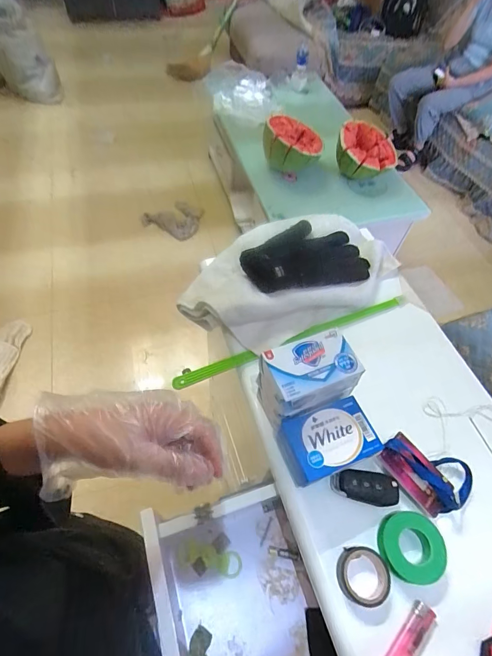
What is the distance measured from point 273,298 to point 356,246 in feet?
0.736

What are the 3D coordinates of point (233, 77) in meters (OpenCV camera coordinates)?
(-0.074, -1.522, 2.164)

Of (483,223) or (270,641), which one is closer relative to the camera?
(270,641)

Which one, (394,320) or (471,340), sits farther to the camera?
(471,340)

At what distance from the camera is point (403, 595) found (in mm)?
373

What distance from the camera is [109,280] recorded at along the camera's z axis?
5.772 ft

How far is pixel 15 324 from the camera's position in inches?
65.27

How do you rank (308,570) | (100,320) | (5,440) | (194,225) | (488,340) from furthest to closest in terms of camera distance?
(194,225)
(100,320)
(488,340)
(308,570)
(5,440)

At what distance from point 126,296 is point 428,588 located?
162.5 cm

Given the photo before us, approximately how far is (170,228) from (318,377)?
76.05 inches

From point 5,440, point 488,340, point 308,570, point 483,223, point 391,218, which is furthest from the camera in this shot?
point 483,223

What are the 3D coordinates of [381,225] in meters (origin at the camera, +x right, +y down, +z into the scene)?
(0.597, -0.453, 1.569)

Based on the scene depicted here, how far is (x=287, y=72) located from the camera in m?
2.121

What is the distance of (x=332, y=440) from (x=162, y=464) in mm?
190

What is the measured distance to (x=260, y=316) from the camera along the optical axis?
20.40 inches

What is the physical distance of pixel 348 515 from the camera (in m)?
0.409

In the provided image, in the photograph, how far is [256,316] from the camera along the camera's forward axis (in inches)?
20.16

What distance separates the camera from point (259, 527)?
502 mm

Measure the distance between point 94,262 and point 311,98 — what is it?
1660 millimetres

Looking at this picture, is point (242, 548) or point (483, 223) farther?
point (483, 223)

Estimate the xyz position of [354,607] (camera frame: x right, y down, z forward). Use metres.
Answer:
(0.111, 0.286, 0.365)

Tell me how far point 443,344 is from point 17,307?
1999mm

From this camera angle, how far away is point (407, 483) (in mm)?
421
